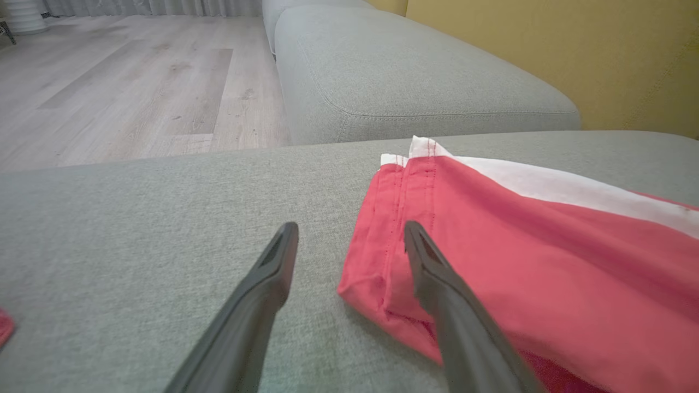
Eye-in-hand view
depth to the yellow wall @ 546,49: 25 inches.
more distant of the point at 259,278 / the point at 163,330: The point at 163,330.
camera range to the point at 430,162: 8 inches.
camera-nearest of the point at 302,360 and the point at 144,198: The point at 302,360.
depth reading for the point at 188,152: 34 inches.
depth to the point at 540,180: 7 inches.
